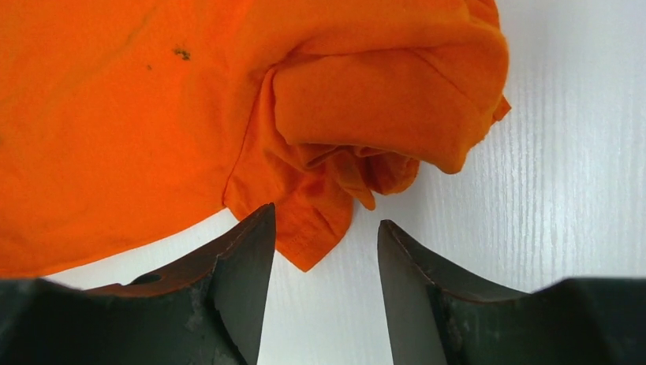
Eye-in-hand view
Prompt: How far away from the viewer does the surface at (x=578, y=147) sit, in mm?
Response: 156 millimeters.

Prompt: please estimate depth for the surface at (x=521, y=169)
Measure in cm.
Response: 16.5 centimeters.

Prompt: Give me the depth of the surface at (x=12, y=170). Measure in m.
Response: 0.274 meters.

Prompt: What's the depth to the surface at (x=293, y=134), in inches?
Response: 5.5 inches.

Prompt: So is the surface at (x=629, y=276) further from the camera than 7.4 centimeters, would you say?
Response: Yes.

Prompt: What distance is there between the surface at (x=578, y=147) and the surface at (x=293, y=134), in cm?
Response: 13.3 centimeters.

